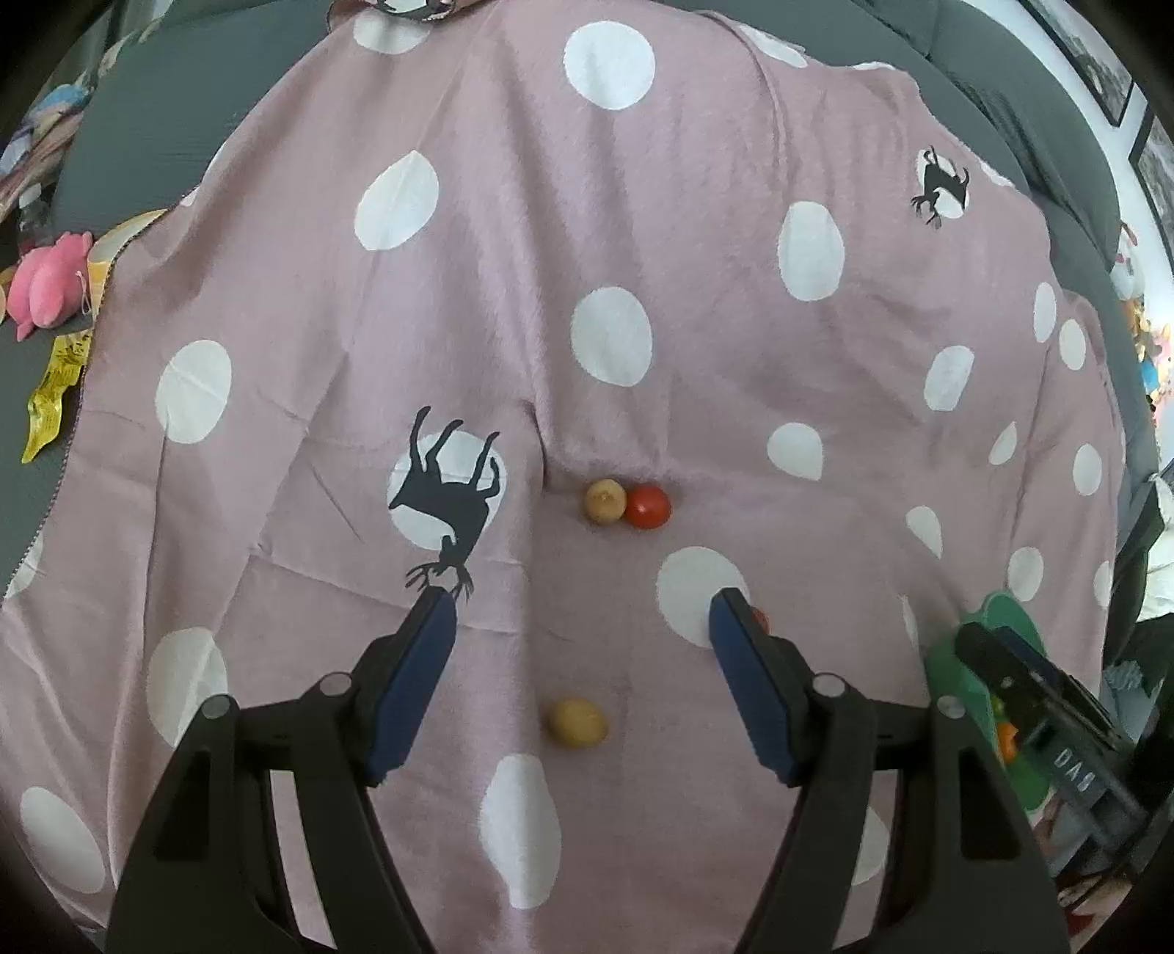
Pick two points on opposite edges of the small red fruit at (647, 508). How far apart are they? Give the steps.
Physical size: about 2.7 cm
Edge pixels: (647, 484), (647, 529)
Size in the image = 529 - 484 = 45 px
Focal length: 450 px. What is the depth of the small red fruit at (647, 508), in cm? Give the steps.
Depth = focal length * physical size / size in the image = 450 * 2.7 / 45 = 27.0 cm
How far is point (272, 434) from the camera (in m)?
0.213
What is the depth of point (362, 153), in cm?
20.9
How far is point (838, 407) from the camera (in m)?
0.338
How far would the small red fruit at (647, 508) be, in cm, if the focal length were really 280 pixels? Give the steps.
Depth = focal length * physical size / size in the image = 280 * 2.7 / 45 = 16.8 cm
